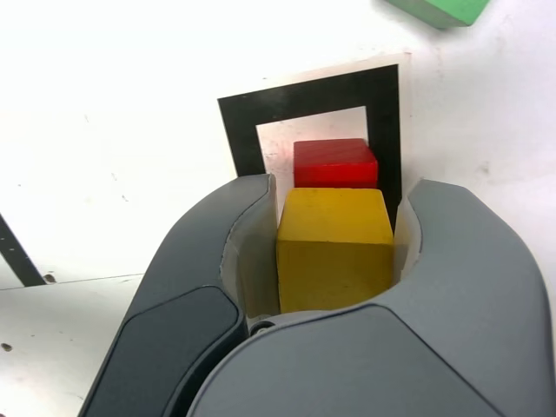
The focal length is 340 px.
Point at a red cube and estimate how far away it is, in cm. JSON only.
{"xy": [334, 162], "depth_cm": 16.1}
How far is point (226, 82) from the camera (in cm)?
18.3
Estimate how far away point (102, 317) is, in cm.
27.3
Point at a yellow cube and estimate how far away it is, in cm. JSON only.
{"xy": [334, 248], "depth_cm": 11.5}
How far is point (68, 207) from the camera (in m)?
0.226
